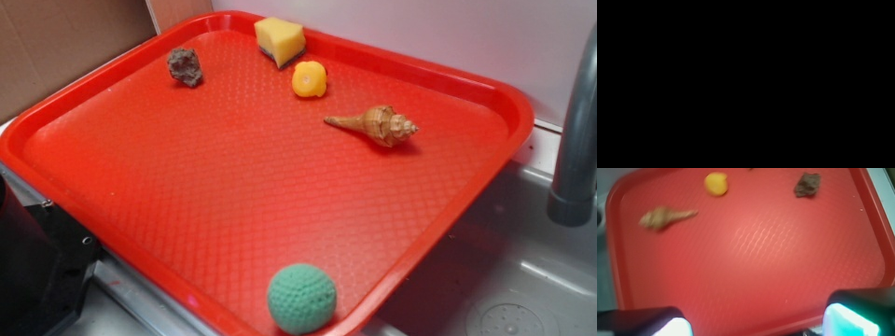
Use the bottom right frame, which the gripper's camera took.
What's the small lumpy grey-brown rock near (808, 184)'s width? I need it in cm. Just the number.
3.3
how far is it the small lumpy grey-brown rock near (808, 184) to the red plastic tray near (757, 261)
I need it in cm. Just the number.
12.9
